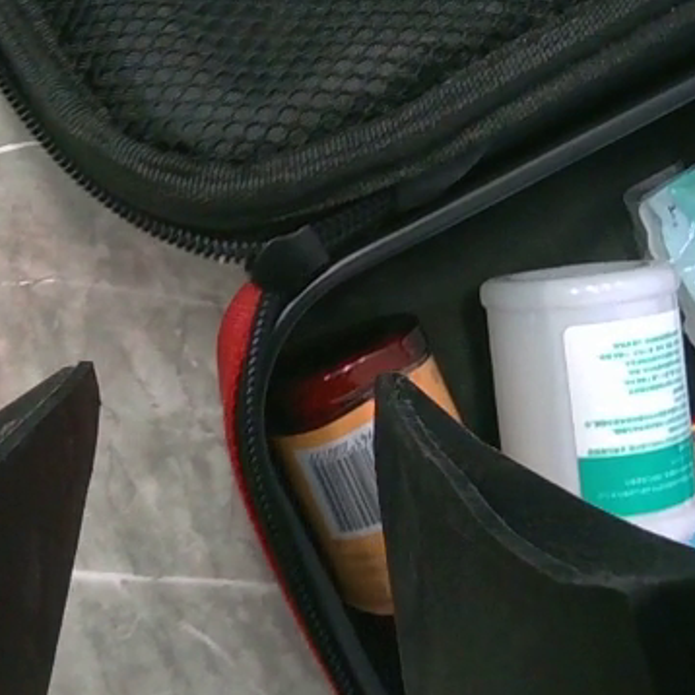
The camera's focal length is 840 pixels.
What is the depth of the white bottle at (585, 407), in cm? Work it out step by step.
Physical size ≈ 4.2 cm
Opposite edges: (502, 417), (689, 396)
Size in the image = √((689 - 502)² + (417 - 396)²) = 188 px
Distance from the camera = focal length × physical size / size in the image = 840 × 4.2 / 188 = 18.8 cm
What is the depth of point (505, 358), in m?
0.202
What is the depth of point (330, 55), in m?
0.142
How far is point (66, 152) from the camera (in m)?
0.147
